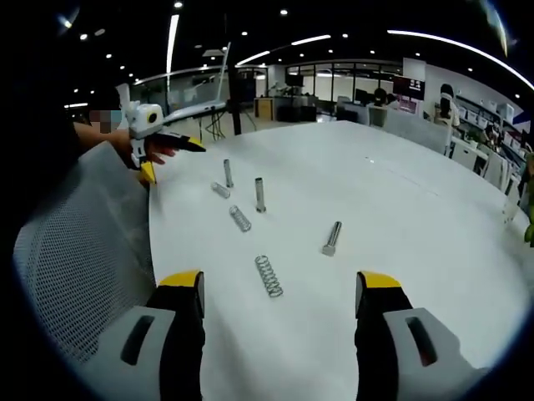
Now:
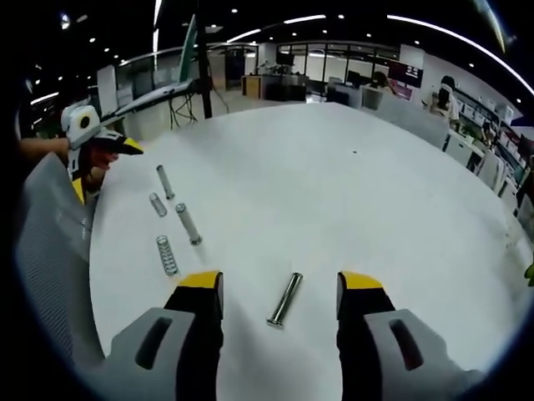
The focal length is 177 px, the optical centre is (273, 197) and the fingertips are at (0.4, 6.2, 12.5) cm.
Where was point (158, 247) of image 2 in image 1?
[231, 214]
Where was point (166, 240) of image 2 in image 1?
[237, 209]
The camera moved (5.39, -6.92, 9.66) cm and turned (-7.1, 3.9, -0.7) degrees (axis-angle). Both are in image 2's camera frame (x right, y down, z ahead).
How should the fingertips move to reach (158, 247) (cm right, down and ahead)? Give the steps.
In image 1: (231, 214)
Lens distortion: too large to triangulate
Estimated depth ≈ 18.2 cm
Right of the camera ≈ -14.3 cm
Down from the camera ≈ 6.3 cm
From the fingertips = (right, down, depth) - fingertips = (-14.3, 6.3, 18.2) - (0.4, 6.2, 12.5) = (-14.7, 0.1, 5.7) cm
Would closing now pinch that exact spot? no
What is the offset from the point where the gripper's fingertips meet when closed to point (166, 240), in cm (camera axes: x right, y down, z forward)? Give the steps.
In image 1: (237, 209)
Lens distortion: too large to triangulate
Estimated depth ≈ 19.2 cm
Right of the camera ≈ -13.7 cm
Down from the camera ≈ 5.4 cm
From the fingertips = (right, down, depth) - fingertips = (-13.7, 5.4, 19.2) - (0.4, 6.2, 12.5) = (-14.1, -0.8, 6.7) cm
Would closing now pinch that exact spot? no
